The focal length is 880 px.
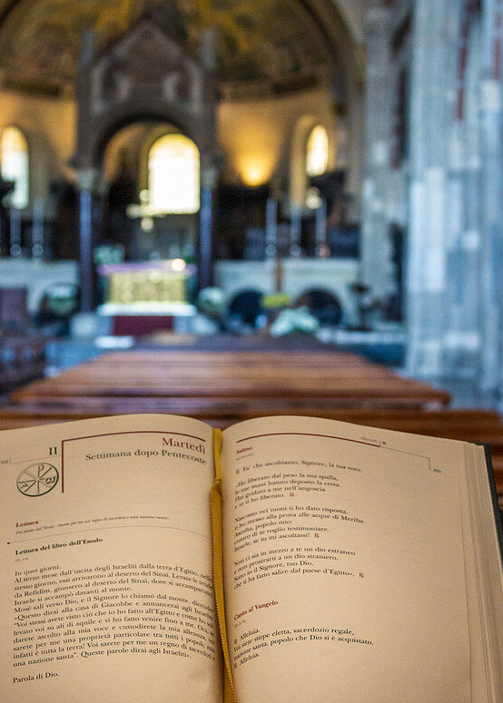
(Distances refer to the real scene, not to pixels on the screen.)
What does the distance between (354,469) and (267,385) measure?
2.88 metres

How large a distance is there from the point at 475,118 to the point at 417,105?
3.52 ft

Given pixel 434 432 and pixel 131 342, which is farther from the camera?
pixel 131 342

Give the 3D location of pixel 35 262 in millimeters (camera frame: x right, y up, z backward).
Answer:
(-5210, 2150, -21143)

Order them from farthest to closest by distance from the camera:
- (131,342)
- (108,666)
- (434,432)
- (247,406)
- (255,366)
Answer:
(131,342)
(255,366)
(247,406)
(434,432)
(108,666)

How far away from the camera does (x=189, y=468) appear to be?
4.16ft

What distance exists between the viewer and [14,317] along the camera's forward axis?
63.8 ft

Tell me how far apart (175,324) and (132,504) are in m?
16.1

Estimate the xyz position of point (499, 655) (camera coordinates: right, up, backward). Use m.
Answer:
(0.32, -0.40, -1.18)

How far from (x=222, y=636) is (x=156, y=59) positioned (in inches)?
807

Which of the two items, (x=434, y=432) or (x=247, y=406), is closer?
(x=434, y=432)

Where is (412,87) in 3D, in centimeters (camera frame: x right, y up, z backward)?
(245, 402, -1346)

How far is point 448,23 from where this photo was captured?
12607 mm

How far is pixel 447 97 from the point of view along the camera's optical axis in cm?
1292

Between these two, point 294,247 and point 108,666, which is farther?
point 294,247

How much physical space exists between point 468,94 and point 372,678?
12506mm

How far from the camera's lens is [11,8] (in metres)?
22.3

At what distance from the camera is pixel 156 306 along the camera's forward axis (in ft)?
58.7

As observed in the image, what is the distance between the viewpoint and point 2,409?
3.20 meters

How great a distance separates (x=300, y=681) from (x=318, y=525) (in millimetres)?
209

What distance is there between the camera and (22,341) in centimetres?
1068

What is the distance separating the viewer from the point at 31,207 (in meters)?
27.1

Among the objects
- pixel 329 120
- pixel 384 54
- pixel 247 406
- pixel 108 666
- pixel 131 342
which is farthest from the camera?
pixel 329 120
